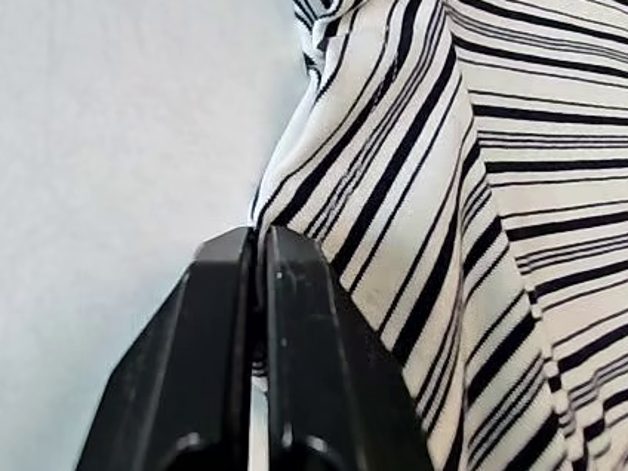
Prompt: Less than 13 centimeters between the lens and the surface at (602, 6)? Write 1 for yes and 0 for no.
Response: 0

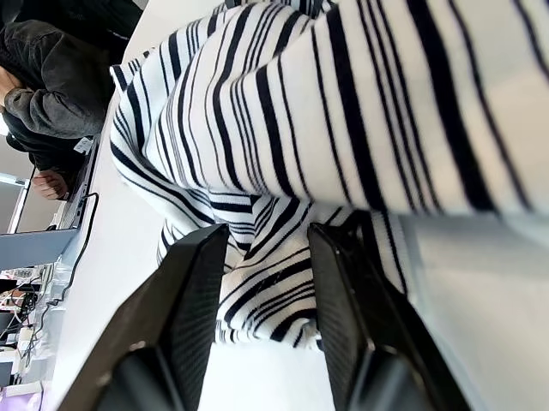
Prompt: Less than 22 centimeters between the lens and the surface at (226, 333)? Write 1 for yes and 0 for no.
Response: 1

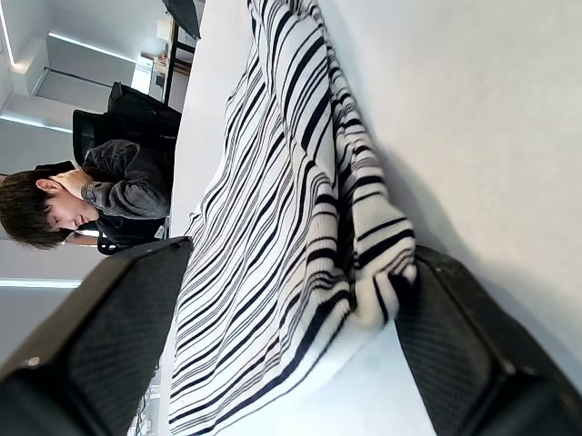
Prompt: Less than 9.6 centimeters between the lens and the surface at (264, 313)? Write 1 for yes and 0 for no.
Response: 0

